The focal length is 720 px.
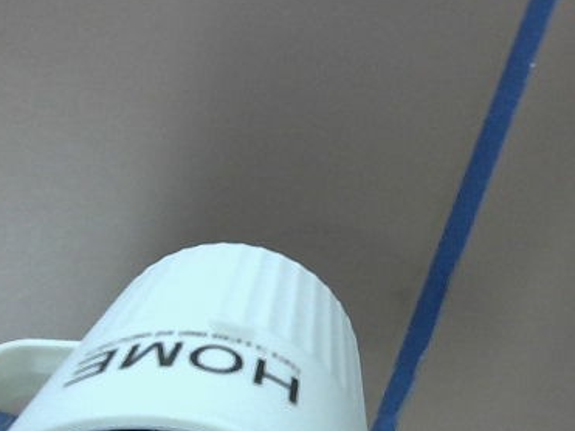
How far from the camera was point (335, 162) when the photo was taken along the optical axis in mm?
267

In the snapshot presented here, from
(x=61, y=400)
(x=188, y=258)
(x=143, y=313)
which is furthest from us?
(x=188, y=258)

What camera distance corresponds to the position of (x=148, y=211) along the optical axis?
0.879 feet

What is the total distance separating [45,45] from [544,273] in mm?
202

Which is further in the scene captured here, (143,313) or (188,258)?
(188,258)

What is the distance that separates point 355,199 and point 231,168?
4.7cm

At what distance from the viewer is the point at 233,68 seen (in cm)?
26.5

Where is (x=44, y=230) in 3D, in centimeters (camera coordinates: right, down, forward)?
(-9.0, 0.6, 26.8)

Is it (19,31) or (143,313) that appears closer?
(143,313)

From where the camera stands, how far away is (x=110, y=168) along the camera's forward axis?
0.267 metres

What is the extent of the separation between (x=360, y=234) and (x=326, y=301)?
3.20 inches

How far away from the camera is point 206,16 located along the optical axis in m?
0.264

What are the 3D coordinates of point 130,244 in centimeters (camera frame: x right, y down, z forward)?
(-5.8, 1.1, 26.8)

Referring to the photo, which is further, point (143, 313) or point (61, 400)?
point (143, 313)

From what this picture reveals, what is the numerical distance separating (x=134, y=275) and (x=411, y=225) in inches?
4.15

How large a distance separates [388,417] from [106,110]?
0.512 ft

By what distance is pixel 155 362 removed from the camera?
13.5cm

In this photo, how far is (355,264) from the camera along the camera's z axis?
268mm

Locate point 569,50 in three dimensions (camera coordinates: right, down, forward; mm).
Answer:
(103, -60, 264)

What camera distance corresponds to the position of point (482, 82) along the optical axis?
0.265 meters

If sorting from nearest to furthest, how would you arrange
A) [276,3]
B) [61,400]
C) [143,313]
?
[61,400]
[143,313]
[276,3]

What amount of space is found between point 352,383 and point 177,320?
0.148 feet

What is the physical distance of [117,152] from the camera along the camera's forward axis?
26.7 cm
